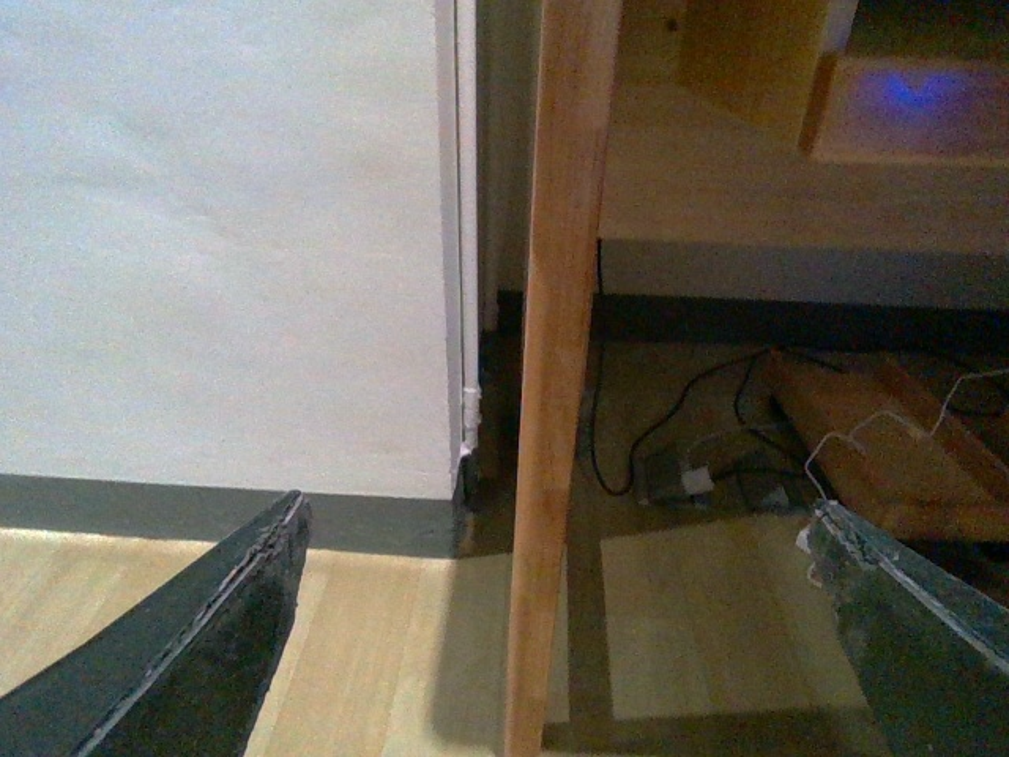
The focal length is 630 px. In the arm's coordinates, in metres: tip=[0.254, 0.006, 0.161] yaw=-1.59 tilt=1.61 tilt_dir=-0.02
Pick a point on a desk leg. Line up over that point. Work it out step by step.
Desk leg: at (579, 27)
Spot straight below the gripper: below the image
Offset right in the image ≈ 0.022 m
Offset up in the image ≈ 0.221 m
Image right, in the arm's axes = (cos(yaw), sin(yaw)) = (cos(-1.59), sin(-1.59)) = (-0.019, -1.000)
Image up, in the arm's axes = (-sin(yaw), cos(yaw)) = (1.000, -0.019)
Move = offset right × image right + offset up × image up = 0.022 × (-0.019, -1.000) + 0.221 × (1.000, -0.019) = (0.221, -0.026) m
New position = tip + move = (0.254, 0.006) + (0.221, -0.026) = (0.475, -0.020) m
Length of the move = √(0.221² + (-0.026)²) = 0.223 m
Lined up before the move (within 0.02 m)? 0.223 ≥ 0.02, so no
